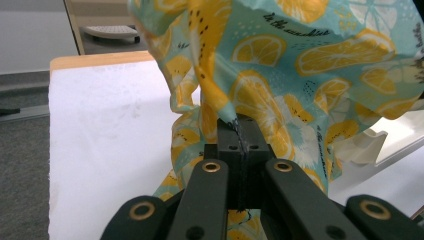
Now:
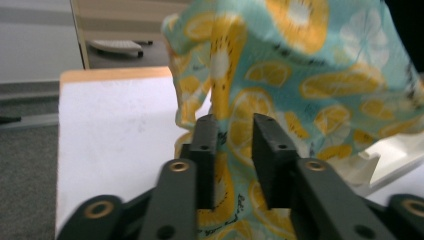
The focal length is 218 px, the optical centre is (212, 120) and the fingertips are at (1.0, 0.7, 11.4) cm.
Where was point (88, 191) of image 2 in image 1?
[81, 181]
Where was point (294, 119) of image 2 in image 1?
[294, 102]
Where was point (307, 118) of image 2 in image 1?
[307, 98]
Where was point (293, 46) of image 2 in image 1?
[290, 13]
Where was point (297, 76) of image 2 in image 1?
[293, 50]
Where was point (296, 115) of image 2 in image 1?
[296, 97]
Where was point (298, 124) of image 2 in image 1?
[299, 107]
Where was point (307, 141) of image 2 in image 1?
[313, 124]
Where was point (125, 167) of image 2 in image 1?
[120, 155]
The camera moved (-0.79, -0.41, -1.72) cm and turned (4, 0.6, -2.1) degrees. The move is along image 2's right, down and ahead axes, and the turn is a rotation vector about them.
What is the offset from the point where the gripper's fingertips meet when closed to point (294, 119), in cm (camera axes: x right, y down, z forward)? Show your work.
Match in image 1: (294, 102)
Lens distortion: small
Without the rotation = (294, 102) rotated by (-4, -0.6, 2.1) degrees = (291, 120)
Disparity in x = 291 − 294 = -3 px, too small to triangulate
Depth by eye ≈ 15.6 cm
Right of the camera = (x − centre x) × depth / focal length = (294 − 212) × 15.6 / 218 = 5.9 cm
Down from the camera = (y − centre y) × depth / focal length = (119 − 120) × 15.6 / 218 = -0.1 cm
From the fingertips = (right, down, depth) − fingertips = (5.9, -0.1, 15.6) − (1.0, 0.7, 11.4) = (4.9, -0.8, 4.2) cm
Between the fingers? no
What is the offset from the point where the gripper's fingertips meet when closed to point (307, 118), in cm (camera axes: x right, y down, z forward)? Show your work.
Match in image 1: (307, 98)
Lens distortion: small
Without the rotation = (307, 98) rotated by (-4, -0.6, 2.1) degrees = (304, 117)
Disparity in x = 304 − 307 = -3 px, too small to triangulate
Depth by eye ≈ 15.9 cm
Right of the camera = (x − centre x) × depth / focal length = (307 − 212) × 15.9 / 218 = 6.9 cm
Down from the camera = (y − centre y) × depth / focal length = (118 − 120) × 15.9 / 218 = -0.1 cm
From the fingertips = (right, down, depth) − fingertips = (6.9, -0.1, 15.9) − (1.0, 0.7, 11.4) = (5.9, -0.8, 4.5) cm
Between the fingers? no
